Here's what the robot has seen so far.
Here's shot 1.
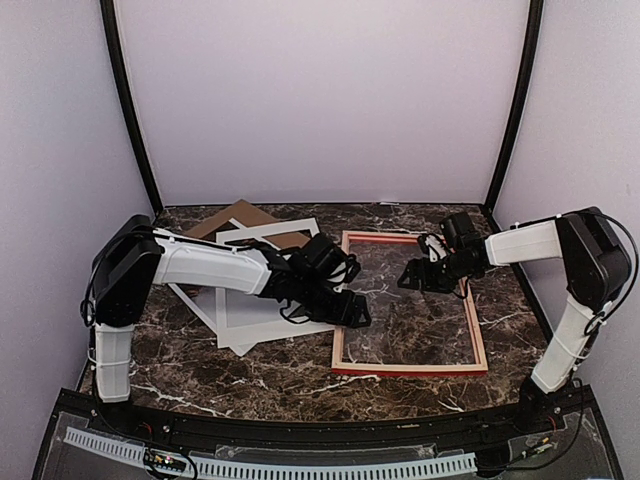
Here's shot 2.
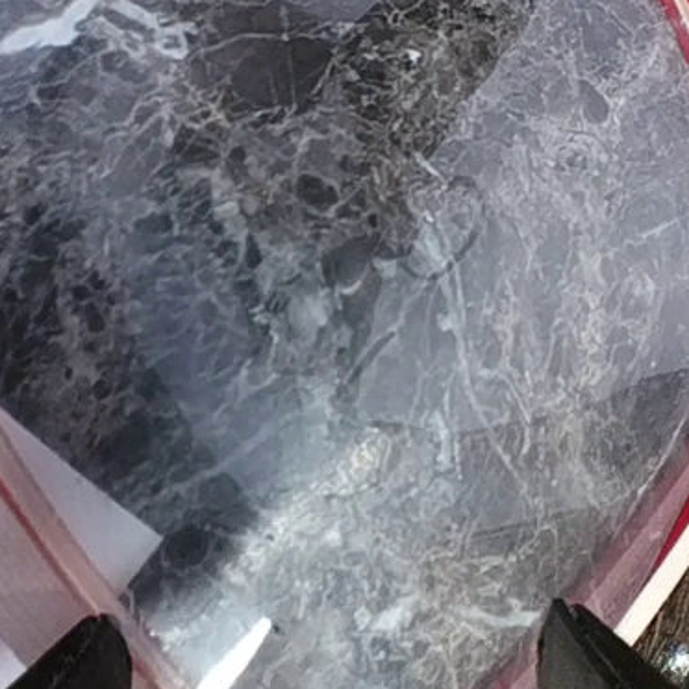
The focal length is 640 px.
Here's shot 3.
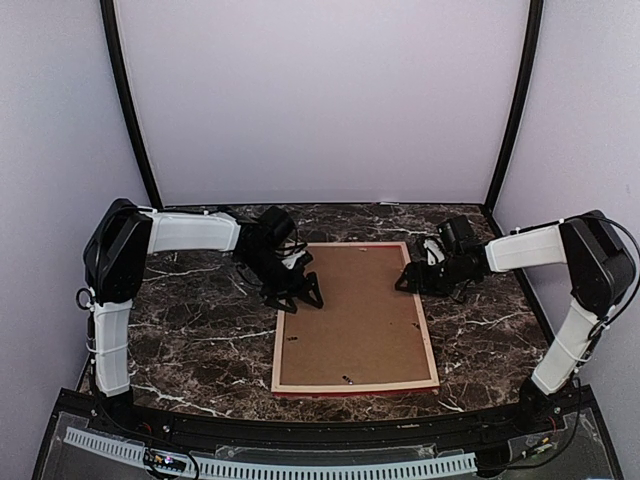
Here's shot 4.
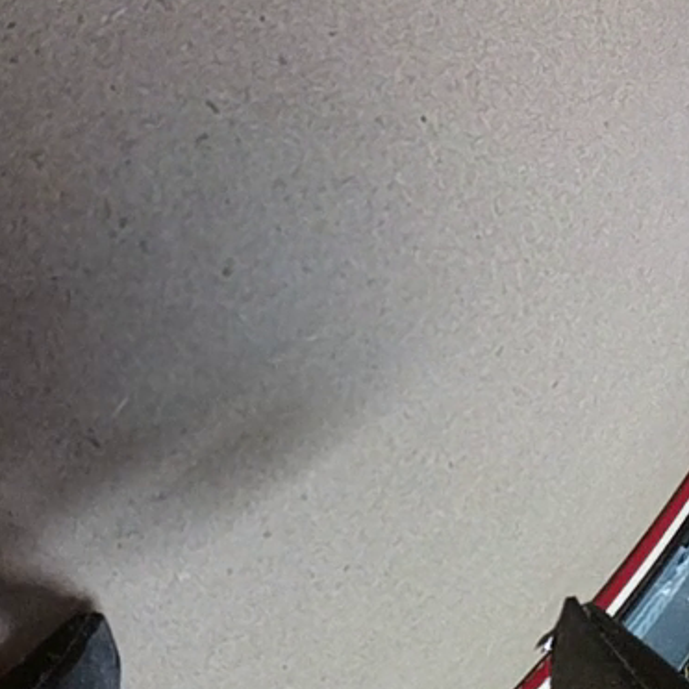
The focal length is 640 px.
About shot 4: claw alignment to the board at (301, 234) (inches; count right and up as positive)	-0.2, 2.3
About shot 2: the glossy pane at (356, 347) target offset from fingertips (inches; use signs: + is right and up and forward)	0.2, 0.8, 2.7
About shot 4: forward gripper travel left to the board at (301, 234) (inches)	1.2
